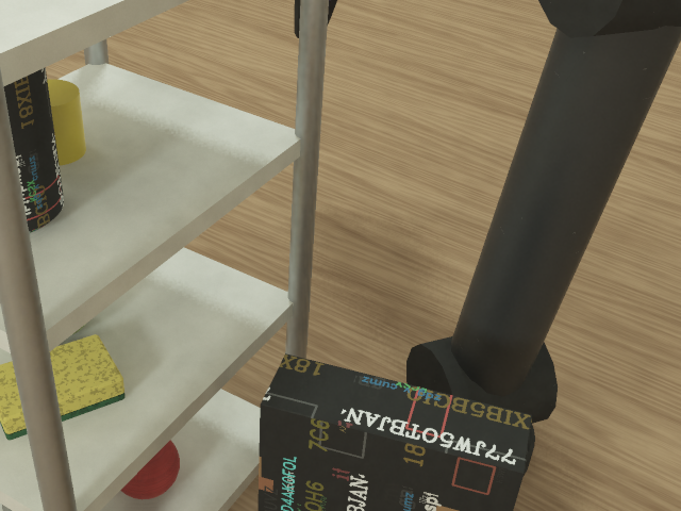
> Identify whichever of the sponge at pixel (x=76, y=383) and the point at (x=279, y=108) lies farther from the camera. Answer in a sentence.
The point at (x=279, y=108) is the farther one.
> what is the distance from camera to the point at (x=462, y=42) minus the distance to the point at (x=30, y=187)
Tell me briefly.
About 128.5 cm.
> Please tell me the depth of the point at (x=49, y=348) as seen from the camera. Tell me briefly.
Approximately 54.7 cm.
> Compute the norm of the vector from the point at (x=30, y=187) to the sponge at pixel (x=76, y=383). Tell me briefly.
roughly 19.4 cm
